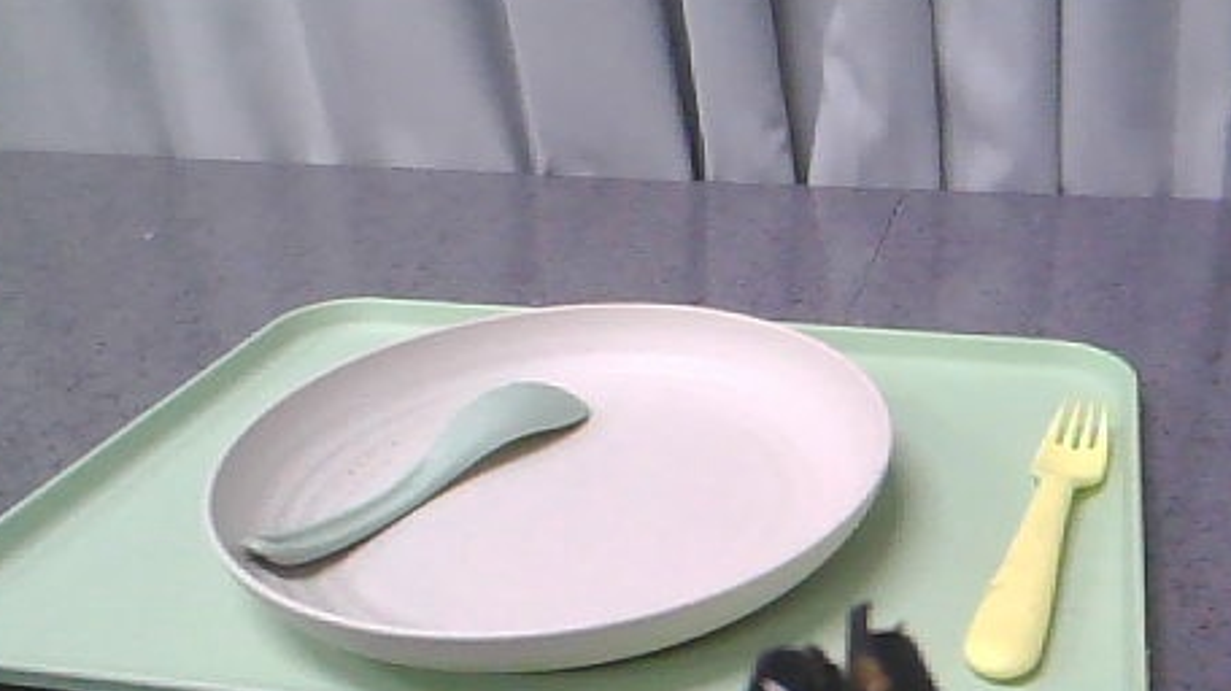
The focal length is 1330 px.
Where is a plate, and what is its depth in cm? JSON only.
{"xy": [724, 465], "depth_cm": 49.1}
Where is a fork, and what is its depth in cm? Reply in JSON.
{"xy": [1013, 622], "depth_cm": 39.4}
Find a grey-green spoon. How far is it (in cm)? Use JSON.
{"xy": [519, 411], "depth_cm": 50.1}
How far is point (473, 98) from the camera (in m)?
0.83
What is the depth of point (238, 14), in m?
0.84
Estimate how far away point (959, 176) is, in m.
0.80
